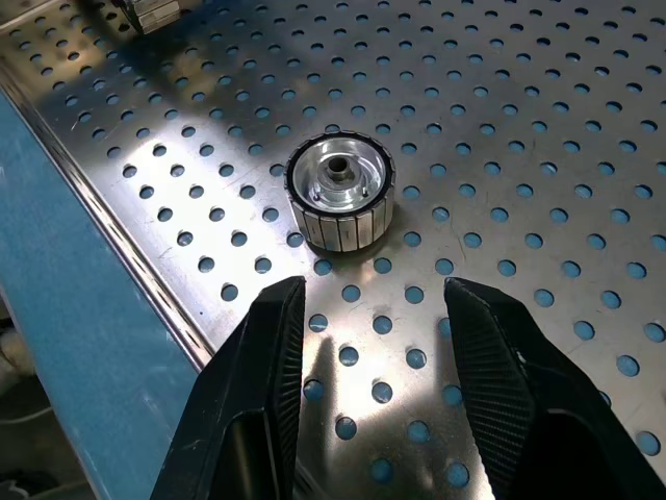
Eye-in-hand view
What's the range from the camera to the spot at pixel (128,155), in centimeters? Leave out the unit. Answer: 17.0
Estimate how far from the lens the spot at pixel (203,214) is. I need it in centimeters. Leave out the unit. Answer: 15.3
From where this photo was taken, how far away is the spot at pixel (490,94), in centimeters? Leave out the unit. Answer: 16.6
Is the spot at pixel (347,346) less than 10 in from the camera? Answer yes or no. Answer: yes
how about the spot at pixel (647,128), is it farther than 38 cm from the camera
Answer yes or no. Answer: no
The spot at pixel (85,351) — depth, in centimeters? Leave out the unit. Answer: 13.4
